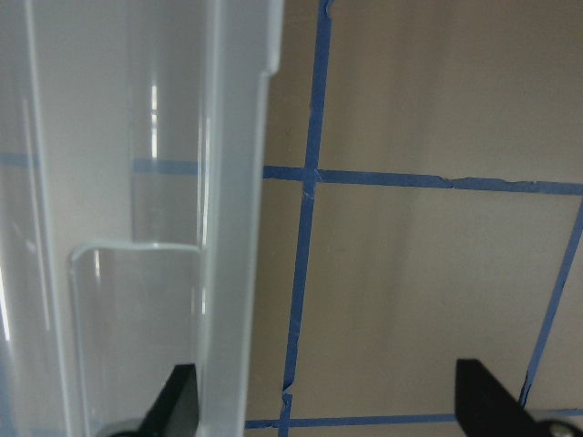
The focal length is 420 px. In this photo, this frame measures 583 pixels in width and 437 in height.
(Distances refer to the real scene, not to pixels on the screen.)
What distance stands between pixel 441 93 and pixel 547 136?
9.9 centimetres

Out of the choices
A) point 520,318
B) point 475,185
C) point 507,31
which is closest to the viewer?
point 507,31

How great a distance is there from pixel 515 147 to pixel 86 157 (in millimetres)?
322

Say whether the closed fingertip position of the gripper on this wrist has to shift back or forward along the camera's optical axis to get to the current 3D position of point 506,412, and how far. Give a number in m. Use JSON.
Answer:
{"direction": "back", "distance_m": 0.049}

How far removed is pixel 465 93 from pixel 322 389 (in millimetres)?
282

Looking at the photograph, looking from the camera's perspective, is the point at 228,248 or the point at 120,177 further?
the point at 228,248

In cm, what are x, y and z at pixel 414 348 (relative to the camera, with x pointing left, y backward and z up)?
(-11.1, -38.9, -11.9)

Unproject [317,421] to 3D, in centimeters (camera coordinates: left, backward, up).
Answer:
(-2.3, -40.4, -19.3)

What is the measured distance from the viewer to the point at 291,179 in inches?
12.62

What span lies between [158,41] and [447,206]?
24.8 cm

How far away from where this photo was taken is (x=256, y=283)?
13.65 inches

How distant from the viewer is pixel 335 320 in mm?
368

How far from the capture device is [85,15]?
0.268 meters

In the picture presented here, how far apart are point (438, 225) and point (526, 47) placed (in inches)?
5.75

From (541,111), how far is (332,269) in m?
0.204

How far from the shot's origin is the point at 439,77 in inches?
12.12

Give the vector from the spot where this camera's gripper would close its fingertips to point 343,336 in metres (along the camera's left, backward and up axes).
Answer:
(-0.033, -0.215, -0.047)

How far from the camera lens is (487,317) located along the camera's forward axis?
0.387 metres

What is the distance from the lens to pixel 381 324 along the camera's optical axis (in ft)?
1.231

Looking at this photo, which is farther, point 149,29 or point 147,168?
point 147,168

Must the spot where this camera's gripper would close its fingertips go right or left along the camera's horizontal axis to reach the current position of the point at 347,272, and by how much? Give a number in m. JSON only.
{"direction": "right", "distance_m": 0.033}

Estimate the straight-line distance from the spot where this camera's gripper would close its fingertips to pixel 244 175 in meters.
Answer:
0.185

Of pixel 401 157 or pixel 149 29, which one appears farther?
pixel 401 157

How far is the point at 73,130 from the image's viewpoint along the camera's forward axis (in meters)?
0.290

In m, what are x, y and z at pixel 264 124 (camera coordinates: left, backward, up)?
(0.021, -0.304, 0.068)

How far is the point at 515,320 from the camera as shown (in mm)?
392

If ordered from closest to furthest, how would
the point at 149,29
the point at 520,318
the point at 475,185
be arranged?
the point at 149,29
the point at 475,185
the point at 520,318
